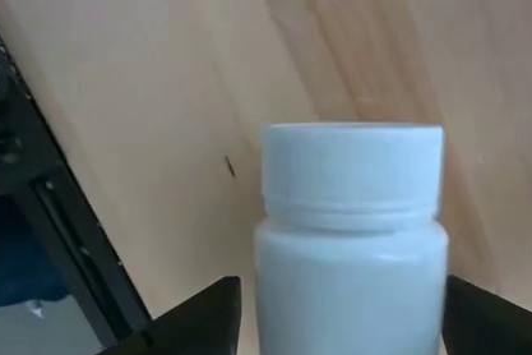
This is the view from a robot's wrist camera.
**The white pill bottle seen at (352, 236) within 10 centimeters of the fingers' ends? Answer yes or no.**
yes

